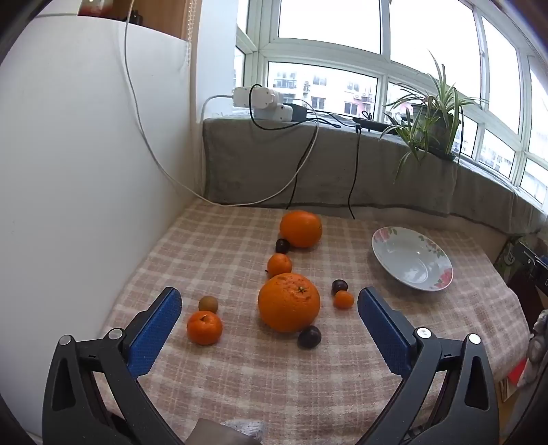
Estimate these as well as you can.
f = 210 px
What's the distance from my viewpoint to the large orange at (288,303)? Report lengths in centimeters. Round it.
21 cm.
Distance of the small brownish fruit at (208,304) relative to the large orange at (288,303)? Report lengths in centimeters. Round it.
10 cm.
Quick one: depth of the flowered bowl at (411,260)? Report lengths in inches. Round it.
14 in.
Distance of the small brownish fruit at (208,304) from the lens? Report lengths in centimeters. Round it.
24 cm.
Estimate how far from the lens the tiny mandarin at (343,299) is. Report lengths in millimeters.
258 mm.
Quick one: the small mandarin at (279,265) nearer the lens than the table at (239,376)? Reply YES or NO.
NO.
